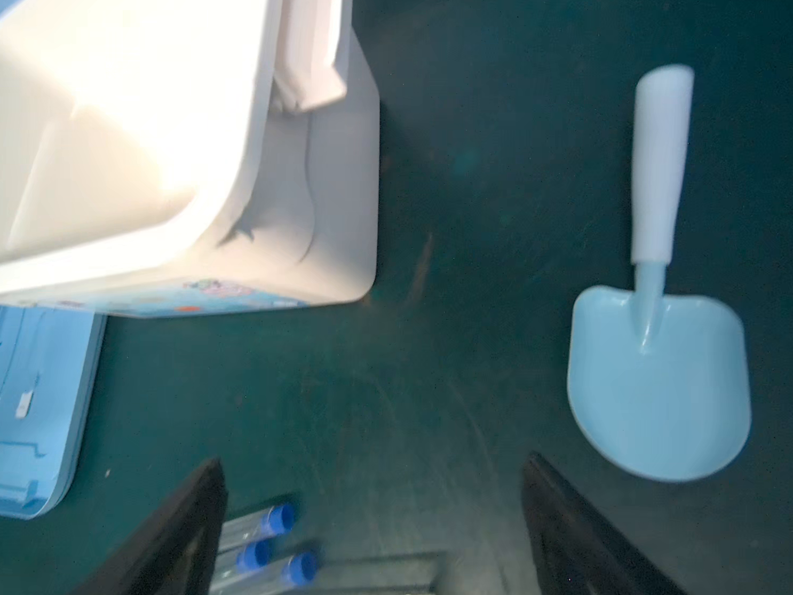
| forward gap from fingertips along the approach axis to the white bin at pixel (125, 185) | 320 millimeters. |
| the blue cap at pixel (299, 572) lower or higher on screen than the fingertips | Lower. |
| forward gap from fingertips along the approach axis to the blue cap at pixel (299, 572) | 62 millimeters. |
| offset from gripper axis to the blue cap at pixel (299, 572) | 41 millimeters to the left, then 179 millimeters down. |
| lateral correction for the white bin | Left. |
